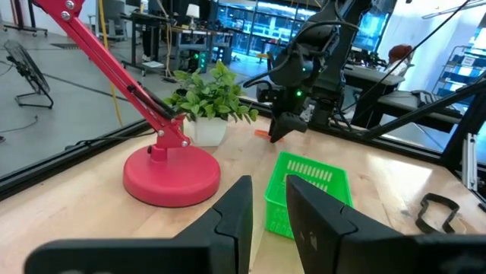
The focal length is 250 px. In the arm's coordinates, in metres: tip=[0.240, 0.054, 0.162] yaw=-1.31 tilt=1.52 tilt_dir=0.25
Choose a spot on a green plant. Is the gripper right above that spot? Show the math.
Green plant: pixel (209, 101)
Going straight down, the gripper lands: below the image
Offset right in the image ≈ -0.063 m
Offset up in the image ≈ 0.338 m
Image right, in the arm's axes = (cos(yaw), sin(yaw)) = (cos(-1.31), sin(-1.31)) = (0.258, -0.966)
Image up, in the arm's axes = (-sin(yaw), cos(yaw)) = (0.966, 0.258)
Move = offset right × image right + offset up × image up = -0.063 × (0.258, -0.966) + 0.338 × (0.966, 0.258) = (0.310, 0.148) m
Target = tip + move = (0.240, 0.054) + (0.310, 0.148) = (0.550, 0.202) m
Length of the move = √(0.310² + 0.148²) = 0.344 m
Lined up (within 0.02 m)? 0.344 ≥ 0.02, so no
